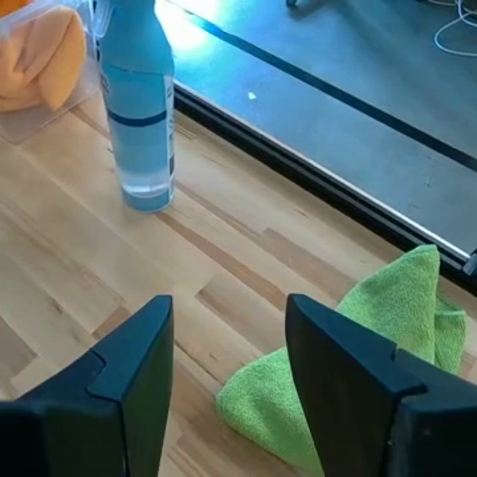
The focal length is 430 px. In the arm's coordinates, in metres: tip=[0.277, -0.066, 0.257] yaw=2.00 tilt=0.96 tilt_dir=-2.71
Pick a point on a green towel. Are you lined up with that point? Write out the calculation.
Green towel: pixel (391, 302)
Spot straight below the gripper: (208, 459)
Error right in the image ≈ 0.161 m
Error up in the image ≈ 0.120 m
Image right, in the arm's axes = (cos(yaw), sin(yaw)) = (cos(2.00), sin(2.00)) = (-0.416, 0.909)
Image up, in the arm's axes = (-sin(yaw), cos(yaw)) = (-0.909, -0.416)
Move = error right × image right + error up × image up = 0.161 × (-0.416, 0.909) + 0.120 × (-0.909, -0.416) = (-0.176, 0.096) m
Goal = tip + move = (0.277, -0.066) + (-0.176, 0.096) = (0.101, 0.030) m
Length of the move = √((-0.176)² + 0.096²) = 0.200 m
Lined up (within 0.02 m)? 0.200 ≥ 0.02, so no
